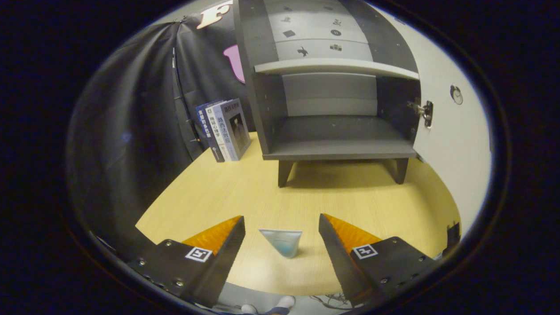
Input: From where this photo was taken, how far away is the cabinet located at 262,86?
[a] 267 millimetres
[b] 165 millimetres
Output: [a] 267 millimetres
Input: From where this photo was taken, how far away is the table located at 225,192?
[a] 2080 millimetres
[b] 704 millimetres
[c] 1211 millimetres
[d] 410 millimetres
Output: [d] 410 millimetres
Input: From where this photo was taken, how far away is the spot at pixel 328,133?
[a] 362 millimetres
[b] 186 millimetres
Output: [a] 362 millimetres
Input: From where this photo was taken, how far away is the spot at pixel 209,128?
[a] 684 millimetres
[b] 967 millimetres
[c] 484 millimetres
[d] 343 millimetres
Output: [c] 484 millimetres
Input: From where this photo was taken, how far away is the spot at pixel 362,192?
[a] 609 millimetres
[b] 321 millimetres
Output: [b] 321 millimetres
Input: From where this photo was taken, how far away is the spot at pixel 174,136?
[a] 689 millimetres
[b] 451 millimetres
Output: [a] 689 millimetres
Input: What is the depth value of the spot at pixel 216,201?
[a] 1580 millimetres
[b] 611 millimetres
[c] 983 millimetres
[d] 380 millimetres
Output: [d] 380 millimetres
